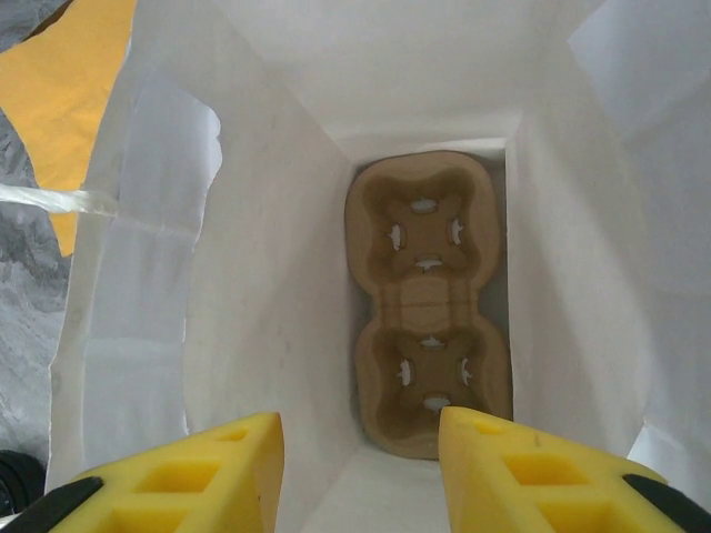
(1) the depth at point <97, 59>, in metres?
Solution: 0.365 metres
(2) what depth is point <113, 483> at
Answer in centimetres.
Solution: 6.3 centimetres
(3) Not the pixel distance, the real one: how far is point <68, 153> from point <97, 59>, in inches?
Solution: 3.3 inches
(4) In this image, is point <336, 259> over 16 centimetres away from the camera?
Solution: yep
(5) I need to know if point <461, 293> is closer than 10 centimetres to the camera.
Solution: nope
